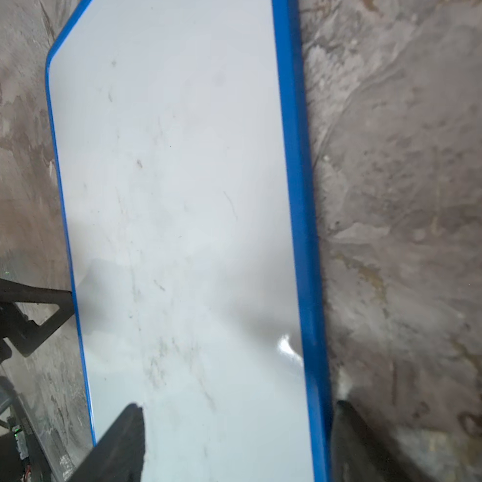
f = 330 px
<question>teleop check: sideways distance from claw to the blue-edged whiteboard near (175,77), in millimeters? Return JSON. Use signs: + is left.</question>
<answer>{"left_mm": 27}</answer>
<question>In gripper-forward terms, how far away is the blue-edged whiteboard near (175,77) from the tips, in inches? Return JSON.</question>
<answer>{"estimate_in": 3.2}</answer>
